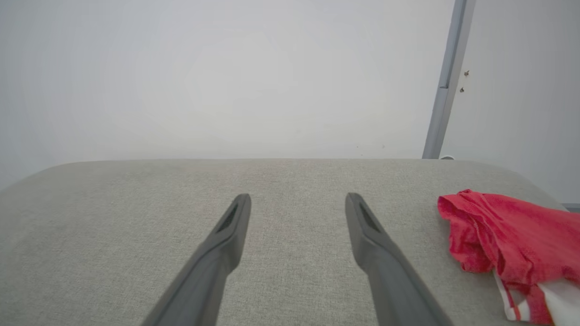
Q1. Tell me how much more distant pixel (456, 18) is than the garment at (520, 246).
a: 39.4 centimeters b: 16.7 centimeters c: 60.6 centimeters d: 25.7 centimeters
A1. d

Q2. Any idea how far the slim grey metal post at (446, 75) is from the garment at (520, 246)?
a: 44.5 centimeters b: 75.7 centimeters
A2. a

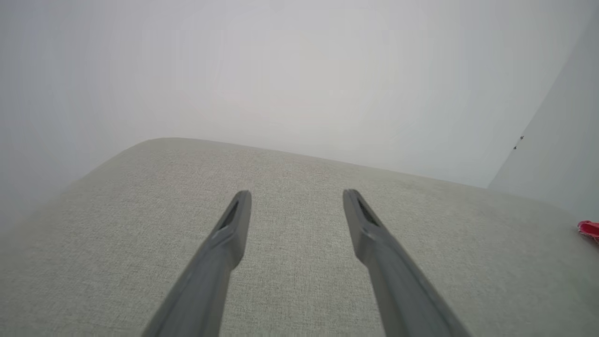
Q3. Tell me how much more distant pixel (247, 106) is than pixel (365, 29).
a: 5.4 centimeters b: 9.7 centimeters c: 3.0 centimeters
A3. b

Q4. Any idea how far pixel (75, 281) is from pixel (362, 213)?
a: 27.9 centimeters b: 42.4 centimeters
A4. a

